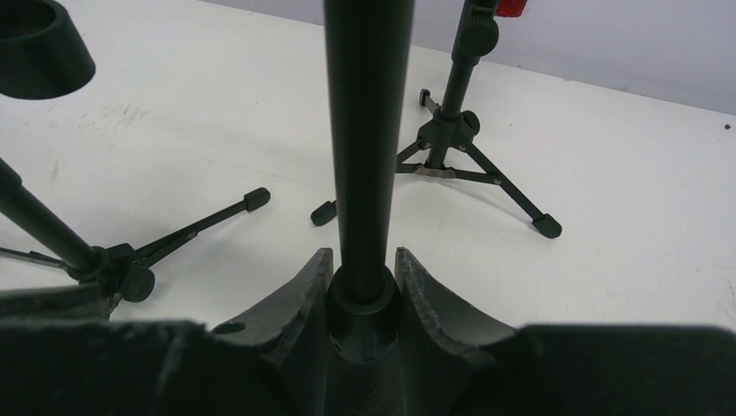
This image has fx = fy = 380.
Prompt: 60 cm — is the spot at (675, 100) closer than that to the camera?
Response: yes

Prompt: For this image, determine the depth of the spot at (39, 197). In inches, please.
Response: 11.9 in

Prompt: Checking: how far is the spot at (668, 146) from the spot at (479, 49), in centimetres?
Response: 30.2 cm

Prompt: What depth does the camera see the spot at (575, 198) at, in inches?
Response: 13.1 in

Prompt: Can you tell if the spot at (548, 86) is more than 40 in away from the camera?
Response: no

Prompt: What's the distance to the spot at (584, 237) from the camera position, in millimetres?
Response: 307 mm

